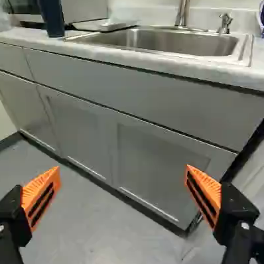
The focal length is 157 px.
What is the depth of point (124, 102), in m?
0.532
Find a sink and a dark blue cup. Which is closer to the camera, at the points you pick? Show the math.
Sink: at (182, 42), depth ≈ 73.4 cm
Dark blue cup: at (49, 9), depth ≈ 56.7 cm
Comparison: 56.7 < 73.4
Closer: dark blue cup
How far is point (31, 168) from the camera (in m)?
1.132
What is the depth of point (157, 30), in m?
0.778
